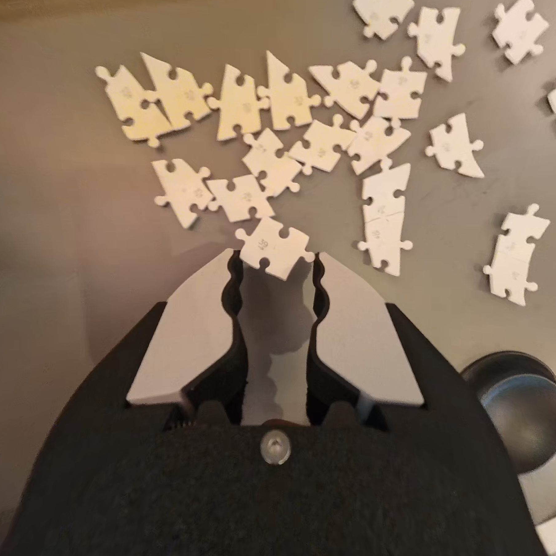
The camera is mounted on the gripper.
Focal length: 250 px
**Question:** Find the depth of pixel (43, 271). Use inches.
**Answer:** approximately 5.7 inches

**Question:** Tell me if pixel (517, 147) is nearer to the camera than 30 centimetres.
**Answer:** yes

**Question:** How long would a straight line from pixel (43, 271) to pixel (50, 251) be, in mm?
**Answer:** approximately 12 millimetres

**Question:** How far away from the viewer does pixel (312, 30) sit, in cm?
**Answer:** approximately 14.2 centimetres

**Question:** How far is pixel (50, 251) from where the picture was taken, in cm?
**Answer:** approximately 14.4 centimetres

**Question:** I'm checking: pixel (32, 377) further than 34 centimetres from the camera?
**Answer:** no

